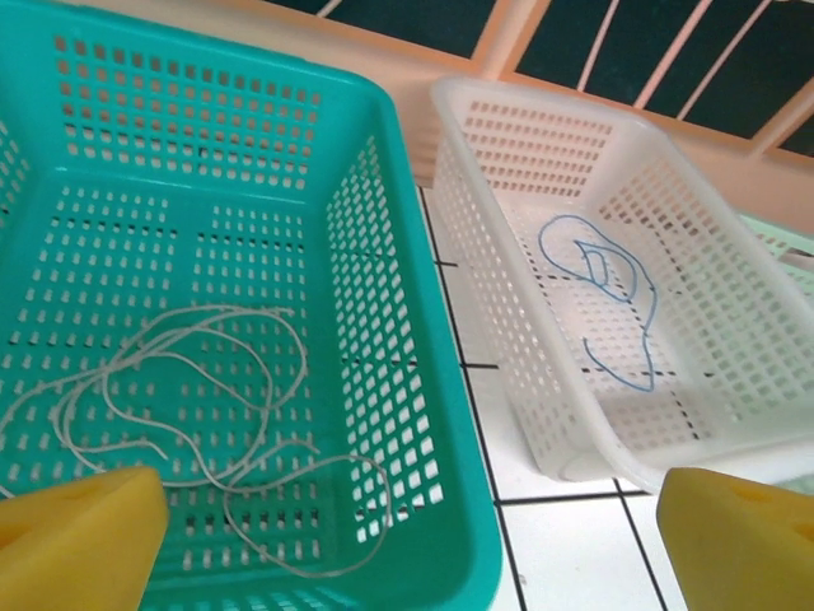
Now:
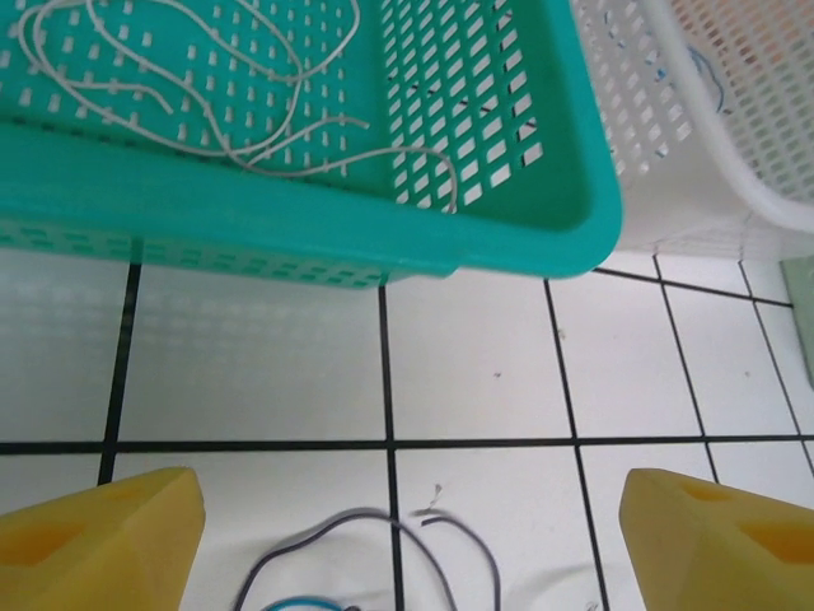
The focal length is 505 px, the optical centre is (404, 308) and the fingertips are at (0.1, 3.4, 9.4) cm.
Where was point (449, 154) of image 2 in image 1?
[385, 468]
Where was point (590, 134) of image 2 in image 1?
[473, 486]
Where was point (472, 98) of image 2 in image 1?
[397, 423]
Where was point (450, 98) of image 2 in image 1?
[383, 415]
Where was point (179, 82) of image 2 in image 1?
[172, 428]
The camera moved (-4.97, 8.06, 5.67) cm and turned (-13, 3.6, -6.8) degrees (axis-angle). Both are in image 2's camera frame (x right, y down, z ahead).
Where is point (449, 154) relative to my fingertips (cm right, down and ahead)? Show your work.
Same point in image 1: (385, 468)
Lens distortion: small
Without the rotation = (385, 468) rotated by (13, -3.6, 6.8) degrees = (343, 344)
Parallax in y = 344 − 154 = 190 px
Pixels from centre = 344 − 308 = 36 px
Depth = (focal length × move down − pixels from centre × move ahead) ÷ parallax = (505 × 8.06 − 36 × 5.67) ÷ 190 = (4070.3 − 204.12) ÷ 190 = 3866.18 ÷ 190 = 20.3 cm
Right of the camera = (x − centre x) × depth ÷ focal length = (449 − 404) × 20.3 ÷ 505 = 1.8 cm
Down from the camera = (y − centre y) × depth ÷ focal length = (154 − 308) × 20.3 ÷ 505 = -6.2 cm
From the fingertips = (right, down, depth) − fingertips = (1.8, -6.2, 20.3) − (0.1, 3.4, 9.4) = (1.7, -9.6, 10.9) cm
Would the fingertips close on that exact spot? no
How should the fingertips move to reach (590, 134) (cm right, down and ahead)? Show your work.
Same point in image 1: (473, 486)
Lens distortion: small
Without the rotation = (473, 486) rotated by (13, -3.6, 6.8) degrees = (424, 369)
Parallax in y = 369 − 134 = 235 px
Pixels from centre = 369 − 308 = 61 px
Depth = (focal length × move down − pixels from centre × move ahead) ÷ parallax = (505 × 8.06 − 61 × 5.67) ÷ 235 = (4070.3 − 345.87) ÷ 235 = 3724.43 ÷ 235 = 15.8 cm
Right of the camera = (x − centre x) × depth ÷ focal length = (590 − 404) × 15.8 ÷ 505 = 5.8 cm
Down from the camera = (y − centre y) × depth ÷ focal length = (134 − 308) × 15.8 ÷ 505 = -5.4 cm
From the fingertips = (right, down, depth) − fingertips = (5.8, -5.4, 15.8) − (0.1, 3.4, 9.4) = (5.7, -8.8, 6.4) cm
Would the fingertips close on that exact spot? no
